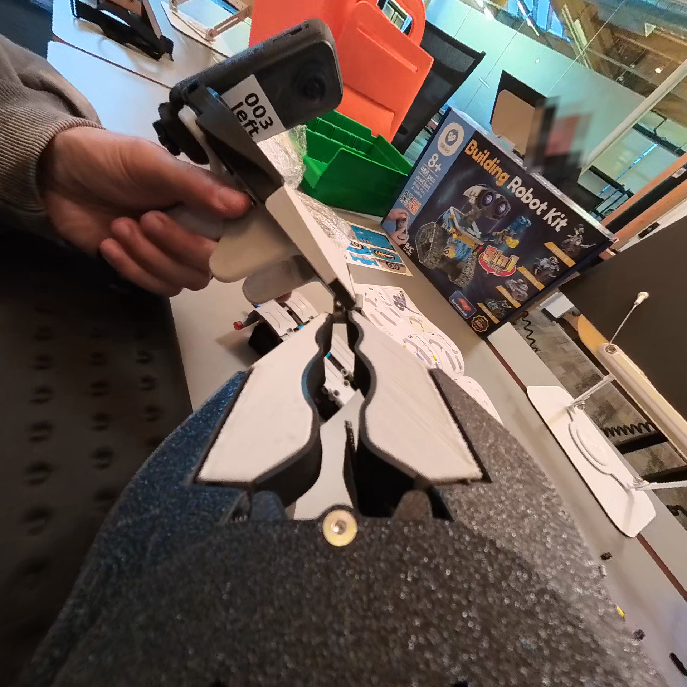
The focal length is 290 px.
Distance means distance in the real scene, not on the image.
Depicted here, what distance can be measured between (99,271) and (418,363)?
24.8 centimetres

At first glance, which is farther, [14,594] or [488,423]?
[14,594]

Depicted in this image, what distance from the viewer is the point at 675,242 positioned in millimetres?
389

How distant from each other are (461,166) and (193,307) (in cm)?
47.4

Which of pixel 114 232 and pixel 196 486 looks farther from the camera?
pixel 114 232

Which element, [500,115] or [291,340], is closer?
[291,340]

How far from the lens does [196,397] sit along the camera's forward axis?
21.6 cm

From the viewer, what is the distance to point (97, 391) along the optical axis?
0.558 ft

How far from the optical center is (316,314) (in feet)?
0.925

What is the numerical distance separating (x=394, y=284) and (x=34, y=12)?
4.093 feet

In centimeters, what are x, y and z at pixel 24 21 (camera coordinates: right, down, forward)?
(-83.0, -83.8, 75.1)

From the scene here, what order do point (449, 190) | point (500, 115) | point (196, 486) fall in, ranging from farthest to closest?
point (500, 115) > point (449, 190) > point (196, 486)

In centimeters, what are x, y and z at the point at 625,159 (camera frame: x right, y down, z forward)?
(331.6, -216.3, 338.7)

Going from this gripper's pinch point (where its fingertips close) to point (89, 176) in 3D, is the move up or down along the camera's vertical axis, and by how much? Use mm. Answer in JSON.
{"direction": "up", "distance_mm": 78}

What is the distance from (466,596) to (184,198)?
19.8 centimetres

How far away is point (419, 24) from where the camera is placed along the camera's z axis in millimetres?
600

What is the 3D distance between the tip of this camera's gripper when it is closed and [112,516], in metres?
0.116

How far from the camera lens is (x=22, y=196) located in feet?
0.530

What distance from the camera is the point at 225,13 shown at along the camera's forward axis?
104.1 cm

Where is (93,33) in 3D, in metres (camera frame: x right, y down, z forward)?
(-0.434, -0.537, 0.500)

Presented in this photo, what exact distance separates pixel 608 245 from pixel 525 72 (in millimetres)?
4839

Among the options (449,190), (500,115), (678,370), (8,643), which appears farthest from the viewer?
(500,115)

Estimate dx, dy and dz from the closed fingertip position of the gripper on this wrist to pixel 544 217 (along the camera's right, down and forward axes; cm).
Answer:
(29.1, -16.7, 26.3)

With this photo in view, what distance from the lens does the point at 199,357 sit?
9.33 inches

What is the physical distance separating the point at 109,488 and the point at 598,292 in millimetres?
585

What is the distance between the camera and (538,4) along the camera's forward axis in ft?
11.615

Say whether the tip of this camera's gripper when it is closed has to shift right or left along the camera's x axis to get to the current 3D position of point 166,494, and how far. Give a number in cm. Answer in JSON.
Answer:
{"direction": "left", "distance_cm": 3.6}
